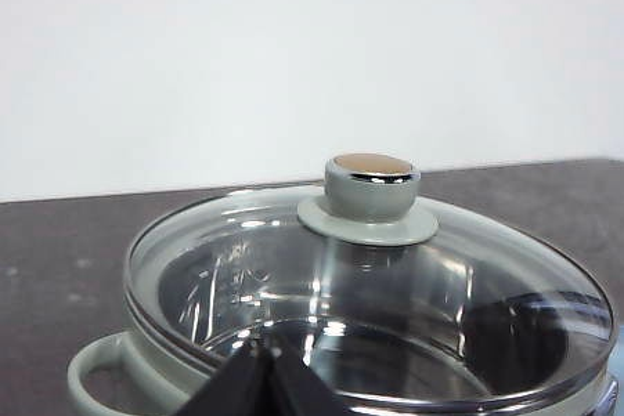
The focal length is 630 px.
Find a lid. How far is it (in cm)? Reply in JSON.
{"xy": [486, 336], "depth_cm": 36.5}
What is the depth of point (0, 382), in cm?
44.6
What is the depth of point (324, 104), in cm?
88.0
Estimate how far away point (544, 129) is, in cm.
103.5
